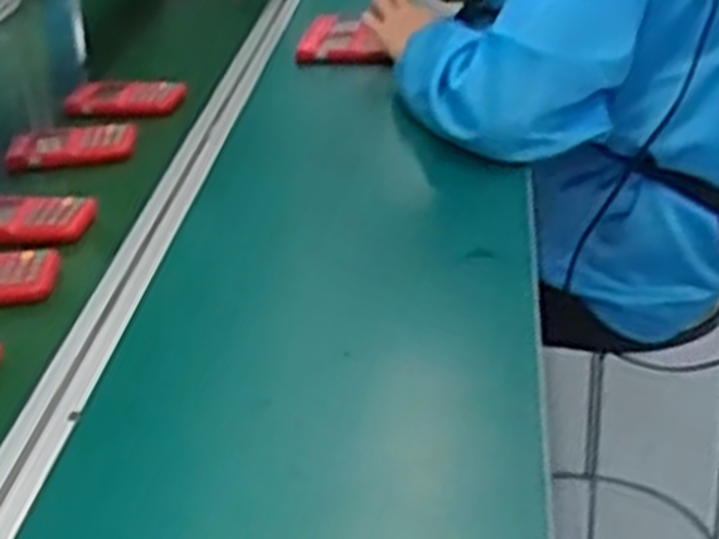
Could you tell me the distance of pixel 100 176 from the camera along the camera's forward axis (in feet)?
3.701

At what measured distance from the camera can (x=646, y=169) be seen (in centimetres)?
120.9

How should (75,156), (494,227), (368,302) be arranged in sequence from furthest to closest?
(75,156), (494,227), (368,302)

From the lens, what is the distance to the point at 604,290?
1.258 meters

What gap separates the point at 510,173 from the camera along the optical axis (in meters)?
1.050

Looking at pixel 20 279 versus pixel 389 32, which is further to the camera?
pixel 389 32

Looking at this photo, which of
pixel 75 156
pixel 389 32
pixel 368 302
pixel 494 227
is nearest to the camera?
pixel 368 302

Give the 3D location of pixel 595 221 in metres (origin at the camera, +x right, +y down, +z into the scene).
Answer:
(0.233, -0.048, 1.228)

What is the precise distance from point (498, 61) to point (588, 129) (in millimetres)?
100

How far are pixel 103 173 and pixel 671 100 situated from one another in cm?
55.0

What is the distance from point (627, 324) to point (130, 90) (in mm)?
578

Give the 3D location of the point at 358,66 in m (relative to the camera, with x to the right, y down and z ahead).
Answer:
(-0.004, -0.219, 1.279)

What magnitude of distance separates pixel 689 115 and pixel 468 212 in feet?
1.088

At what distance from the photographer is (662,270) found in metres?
1.259

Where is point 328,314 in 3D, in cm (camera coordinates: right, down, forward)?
(-2.4, 3.3, 85.1)

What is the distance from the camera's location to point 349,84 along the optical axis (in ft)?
4.015

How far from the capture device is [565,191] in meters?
1.224

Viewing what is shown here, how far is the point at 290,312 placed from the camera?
33.33 inches

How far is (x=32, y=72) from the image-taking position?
64.81 inches

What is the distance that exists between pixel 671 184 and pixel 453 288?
1.367ft

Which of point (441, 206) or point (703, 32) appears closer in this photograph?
point (441, 206)

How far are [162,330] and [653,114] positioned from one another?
0.585m

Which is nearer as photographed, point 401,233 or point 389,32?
point 401,233
